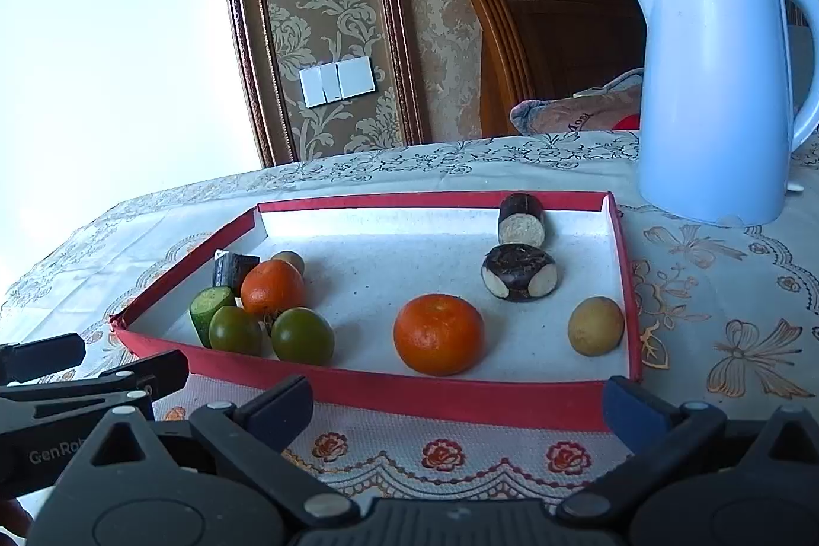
Suppose the image is cut down the middle and the two halves trade places. Would the pale blue electric kettle then sit in the left-hand half?
Answer:
yes
Pushing the pale blue electric kettle in a straight line until it touches the dark peeled chunk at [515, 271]: which way does the pale blue electric kettle travel in the camera's view, right or left?
Answer:
left
